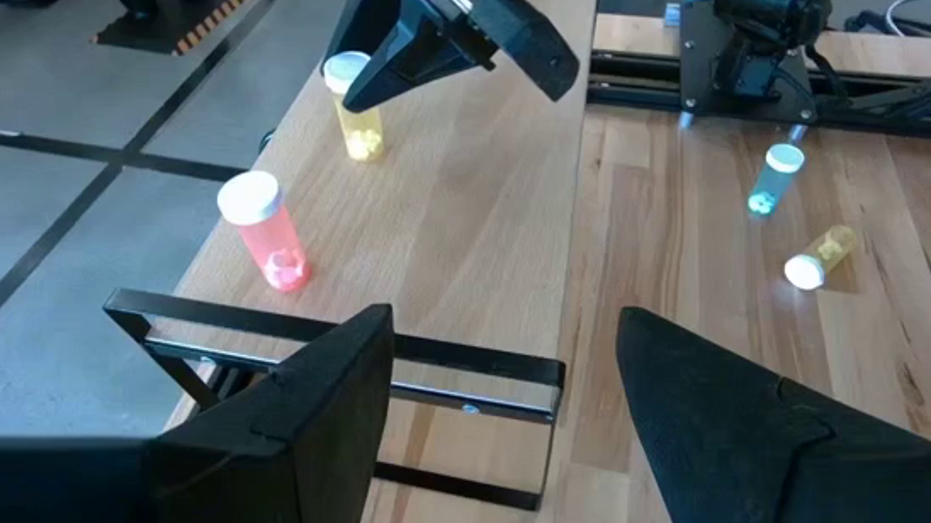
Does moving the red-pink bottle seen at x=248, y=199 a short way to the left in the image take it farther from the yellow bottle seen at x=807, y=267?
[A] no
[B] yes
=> [B] yes
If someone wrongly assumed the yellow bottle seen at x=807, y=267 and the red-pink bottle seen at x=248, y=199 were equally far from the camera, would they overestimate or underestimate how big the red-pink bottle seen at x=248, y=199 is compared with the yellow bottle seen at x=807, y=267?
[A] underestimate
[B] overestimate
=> [B] overestimate
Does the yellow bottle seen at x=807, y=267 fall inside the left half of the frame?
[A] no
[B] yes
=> [A] no
